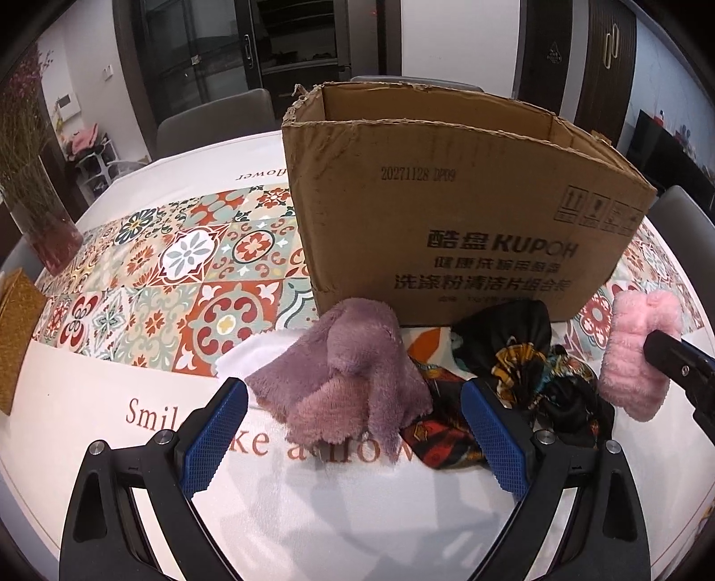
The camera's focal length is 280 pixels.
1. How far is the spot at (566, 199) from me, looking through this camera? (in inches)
4.1 in from the camera.
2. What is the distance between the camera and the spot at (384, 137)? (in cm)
I'd estimate 9.5 cm.
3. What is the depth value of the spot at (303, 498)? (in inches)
The camera is 5.6 in from the spot at (303, 498).
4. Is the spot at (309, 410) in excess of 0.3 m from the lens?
No
